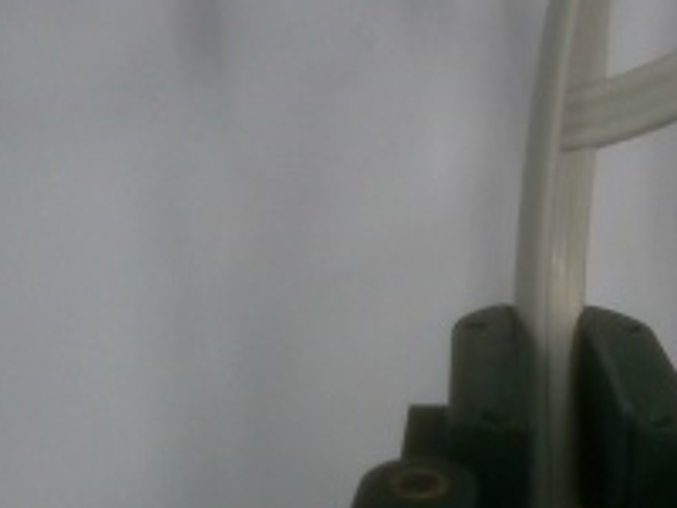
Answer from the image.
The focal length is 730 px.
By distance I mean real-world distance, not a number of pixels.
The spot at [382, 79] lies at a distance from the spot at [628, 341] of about 100 millimetres.
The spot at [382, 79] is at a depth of 165 millimetres.
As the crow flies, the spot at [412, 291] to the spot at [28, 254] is 90 millimetres.
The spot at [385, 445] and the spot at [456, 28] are 91 millimetres apart.
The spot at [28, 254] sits 183 millimetres from the camera.
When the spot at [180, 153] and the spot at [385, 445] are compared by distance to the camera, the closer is the spot at [385, 445].
